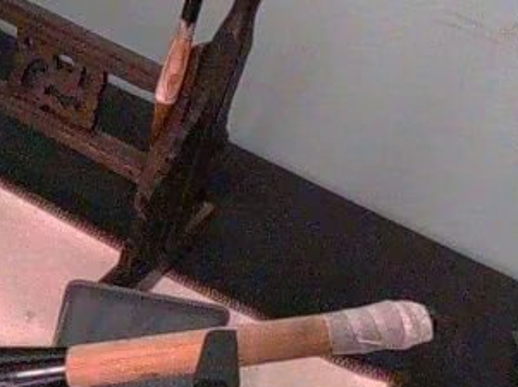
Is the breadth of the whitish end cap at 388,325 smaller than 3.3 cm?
Yep.
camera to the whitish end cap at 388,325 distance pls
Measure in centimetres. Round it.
22
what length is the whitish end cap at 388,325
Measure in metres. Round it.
0.03
